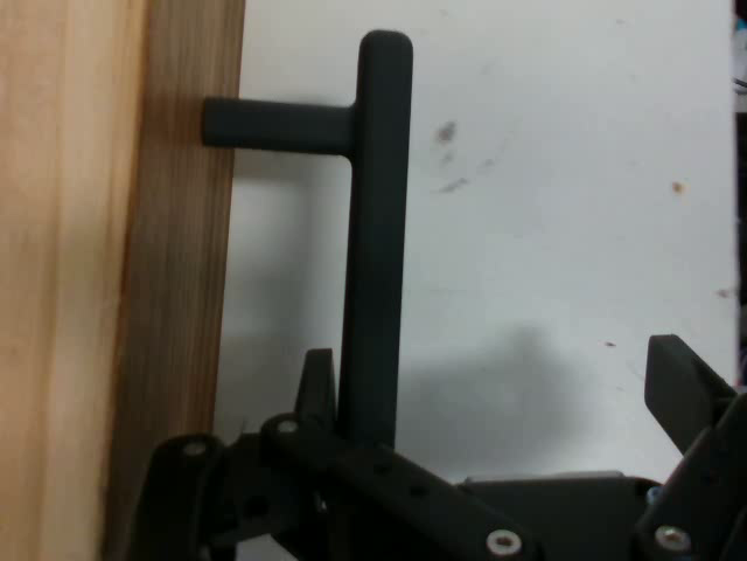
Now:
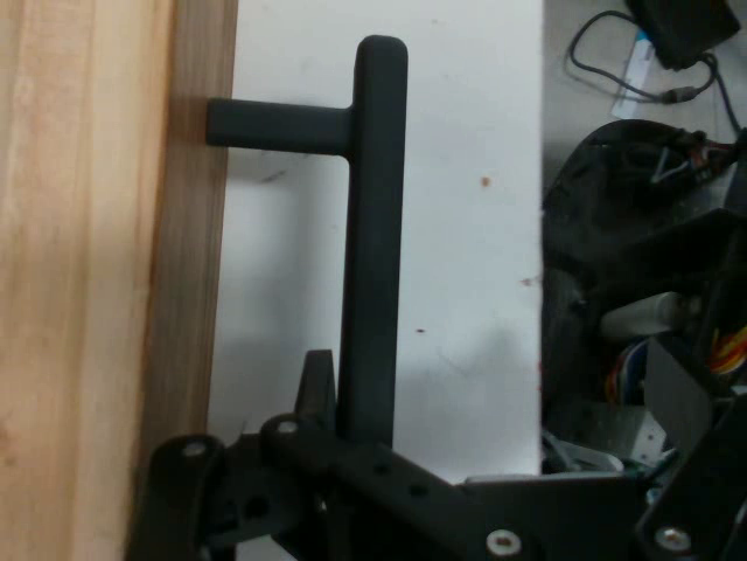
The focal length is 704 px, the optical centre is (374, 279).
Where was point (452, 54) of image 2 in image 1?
[639, 55]
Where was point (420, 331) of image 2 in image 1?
[612, 344]
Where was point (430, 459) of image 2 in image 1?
hidden
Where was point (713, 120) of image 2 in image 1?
out of view
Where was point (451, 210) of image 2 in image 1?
[641, 219]
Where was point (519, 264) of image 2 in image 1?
[715, 275]
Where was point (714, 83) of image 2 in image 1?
out of view
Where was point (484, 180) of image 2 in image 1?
[677, 186]
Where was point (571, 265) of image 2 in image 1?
hidden
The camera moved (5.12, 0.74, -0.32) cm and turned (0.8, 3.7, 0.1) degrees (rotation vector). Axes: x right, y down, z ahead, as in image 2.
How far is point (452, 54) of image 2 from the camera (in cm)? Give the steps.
In image 1: (639, 55)
Lens distortion: small
With the camera's turn undone = (639, 55) rotated by (-0.8, -3.7, -0.1) degrees = (587, 70)
Disparity in x = 587 − 452 = 135 px
Pixels from centre = 587 − 374 = 213 px
Depth = (focal length × move right − pixels from centre × move ahead) / disparity = (704 × 5.12 − 213 × (-0.32)) / 135 = (3604.48 − (-68.16)) / 135 = 3672.64 / 135 = 27.2 cm
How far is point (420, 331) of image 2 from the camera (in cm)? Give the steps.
In image 1: (612, 344)
Lens distortion: small
With the camera's turn undone = (612, 344) rotated by (-0.8, -3.7, -0.1) degrees = (563, 352)
Disparity in x = 563 − 420 = 143 px
Pixels from centre = 563 − 374 = 189 px
Depth = (focal length × move right − pixels from centre × move ahead) / disparity = (704 × 5.12 − 189 × (-0.32)) / 143 = (3604.48 − (-60.48)) / 143 = 3664.96 / 143 = 25.6 cm
